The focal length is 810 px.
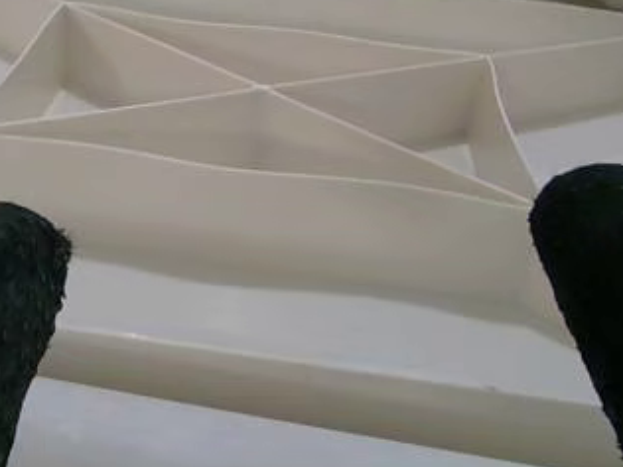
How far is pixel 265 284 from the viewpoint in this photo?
226 mm

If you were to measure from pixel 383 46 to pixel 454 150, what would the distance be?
0.052 meters

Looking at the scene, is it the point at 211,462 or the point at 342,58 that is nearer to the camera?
the point at 211,462

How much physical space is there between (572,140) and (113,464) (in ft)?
0.831

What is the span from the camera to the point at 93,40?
1.027 ft

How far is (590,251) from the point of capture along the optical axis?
93 mm

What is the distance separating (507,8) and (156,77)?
0.167 m

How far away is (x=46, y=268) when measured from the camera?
9.5cm

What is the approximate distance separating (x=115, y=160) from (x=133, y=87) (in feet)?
0.332

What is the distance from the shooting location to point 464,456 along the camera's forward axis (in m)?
0.157

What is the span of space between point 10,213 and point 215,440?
74 millimetres

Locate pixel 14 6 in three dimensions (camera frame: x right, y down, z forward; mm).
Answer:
(-127, -97, 327)

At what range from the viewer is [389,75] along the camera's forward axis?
0.295 m

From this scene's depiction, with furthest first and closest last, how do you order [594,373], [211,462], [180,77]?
[180,77] → [211,462] → [594,373]

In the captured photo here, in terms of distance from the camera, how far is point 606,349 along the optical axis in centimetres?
8.9

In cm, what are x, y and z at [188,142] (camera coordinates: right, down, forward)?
(-4.0, -2.9, 25.4)

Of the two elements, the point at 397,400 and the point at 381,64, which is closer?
the point at 397,400

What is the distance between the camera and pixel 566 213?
0.325 feet

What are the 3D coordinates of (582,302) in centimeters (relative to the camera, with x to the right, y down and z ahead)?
(3.1, 0.8, 9.5)

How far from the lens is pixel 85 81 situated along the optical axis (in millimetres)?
320

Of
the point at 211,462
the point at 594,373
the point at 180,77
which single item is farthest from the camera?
the point at 180,77

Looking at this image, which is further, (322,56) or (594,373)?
(322,56)

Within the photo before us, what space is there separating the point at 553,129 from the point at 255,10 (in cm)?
14.2
